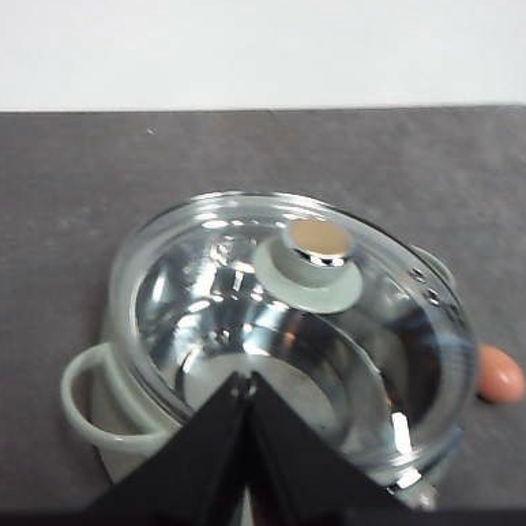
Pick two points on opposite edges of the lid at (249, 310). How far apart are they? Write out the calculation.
Real span ≈ 23.8 cm
Edge pixels: (112, 275), (474, 367)
Apparent span = √((474 − 112)² + (367 − 275)²) = 374 px
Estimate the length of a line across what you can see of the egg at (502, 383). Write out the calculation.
Real span ≈ 4.4 cm
Edge pixels: (502, 352), (502, 402)
Apparent span = 402 − 352 = 50 px
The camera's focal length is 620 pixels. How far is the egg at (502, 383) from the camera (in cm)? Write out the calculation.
Depth = focal length × real span ÷ apparent span = 620 × 4.4 ÷ 50 = 54.6 cm
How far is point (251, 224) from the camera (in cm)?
46.8
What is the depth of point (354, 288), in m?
0.36
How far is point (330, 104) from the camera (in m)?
0.94
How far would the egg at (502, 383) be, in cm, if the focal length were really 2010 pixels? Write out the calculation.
Depth = focal length × real span ÷ apparent span = 2010 × 4.4 ÷ 50 = 176.9 cm
